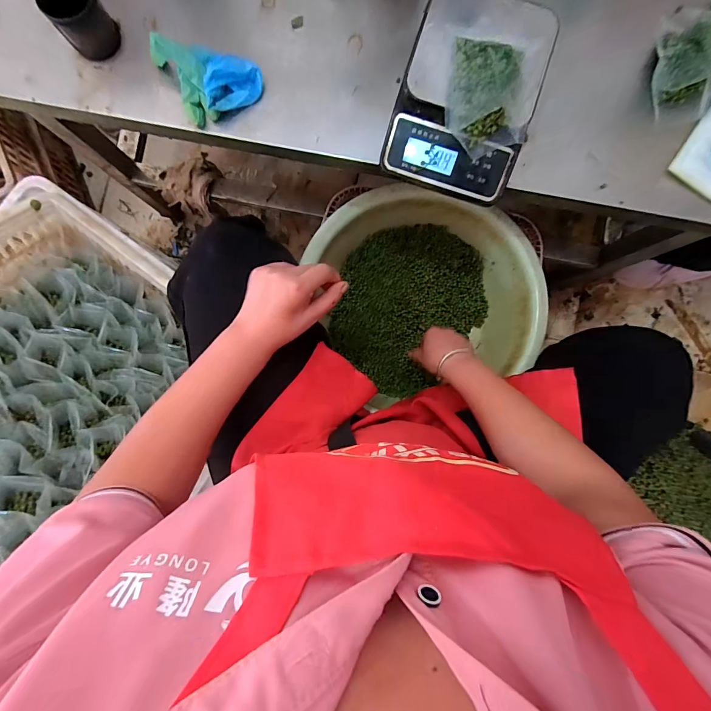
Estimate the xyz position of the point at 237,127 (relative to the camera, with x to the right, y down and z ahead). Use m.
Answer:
(-0.148, -0.287, 0.454)

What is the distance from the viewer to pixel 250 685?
134 millimetres

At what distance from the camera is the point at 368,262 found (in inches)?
25.67

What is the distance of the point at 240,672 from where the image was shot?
138 millimetres

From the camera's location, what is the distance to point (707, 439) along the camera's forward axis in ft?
2.283

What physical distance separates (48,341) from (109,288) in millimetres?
130

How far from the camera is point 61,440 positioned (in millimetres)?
524

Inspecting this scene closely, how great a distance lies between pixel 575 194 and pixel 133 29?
595 millimetres

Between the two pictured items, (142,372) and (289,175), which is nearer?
(142,372)

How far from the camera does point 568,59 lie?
46.1 centimetres

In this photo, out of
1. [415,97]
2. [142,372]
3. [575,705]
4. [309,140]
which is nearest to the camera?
[575,705]

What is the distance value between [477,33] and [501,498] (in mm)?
478

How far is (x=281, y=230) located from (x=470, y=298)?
499 mm

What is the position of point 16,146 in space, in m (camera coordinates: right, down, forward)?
(-0.678, -0.418, 0.723)

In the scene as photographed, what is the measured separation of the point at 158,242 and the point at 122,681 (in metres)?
0.950

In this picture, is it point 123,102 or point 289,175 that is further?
point 289,175

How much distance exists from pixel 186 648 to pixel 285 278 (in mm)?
287

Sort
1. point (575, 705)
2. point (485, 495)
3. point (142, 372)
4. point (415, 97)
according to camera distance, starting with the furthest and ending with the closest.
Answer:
1. point (142, 372)
2. point (415, 97)
3. point (485, 495)
4. point (575, 705)

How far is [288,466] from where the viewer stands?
25.3 centimetres

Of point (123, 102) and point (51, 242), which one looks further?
point (51, 242)

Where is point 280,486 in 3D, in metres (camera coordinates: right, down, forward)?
(-0.049, 0.085, 0.235)

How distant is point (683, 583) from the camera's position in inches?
7.94

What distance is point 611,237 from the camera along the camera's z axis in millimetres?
679
